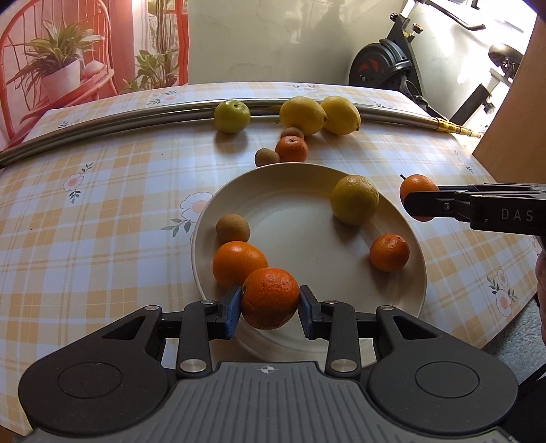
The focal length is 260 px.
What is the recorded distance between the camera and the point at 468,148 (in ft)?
1.43

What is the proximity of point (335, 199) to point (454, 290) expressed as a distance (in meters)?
0.17

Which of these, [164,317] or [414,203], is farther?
[414,203]

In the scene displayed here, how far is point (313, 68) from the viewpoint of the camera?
4.357 feet

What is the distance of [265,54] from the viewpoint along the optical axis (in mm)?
1193

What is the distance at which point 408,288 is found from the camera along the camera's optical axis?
194 mm

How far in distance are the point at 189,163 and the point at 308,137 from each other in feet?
0.54

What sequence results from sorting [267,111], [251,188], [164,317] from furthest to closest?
1. [267,111]
2. [251,188]
3. [164,317]

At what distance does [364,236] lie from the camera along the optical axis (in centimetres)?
23.7

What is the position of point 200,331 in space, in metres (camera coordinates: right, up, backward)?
(-0.023, -0.034, -0.079)

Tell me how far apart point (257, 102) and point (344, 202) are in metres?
0.22

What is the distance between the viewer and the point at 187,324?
0.08 metres

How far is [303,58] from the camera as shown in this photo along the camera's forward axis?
4.143 ft

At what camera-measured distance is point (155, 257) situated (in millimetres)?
203

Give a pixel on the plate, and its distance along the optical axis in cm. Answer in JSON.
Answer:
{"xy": [306, 217], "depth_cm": 24.5}

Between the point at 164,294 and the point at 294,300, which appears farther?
the point at 164,294

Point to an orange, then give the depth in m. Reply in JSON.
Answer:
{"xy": [270, 297], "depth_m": 0.130}

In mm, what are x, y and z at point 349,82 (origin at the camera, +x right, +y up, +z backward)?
(488, 884, -1285)

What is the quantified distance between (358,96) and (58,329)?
0.63 m
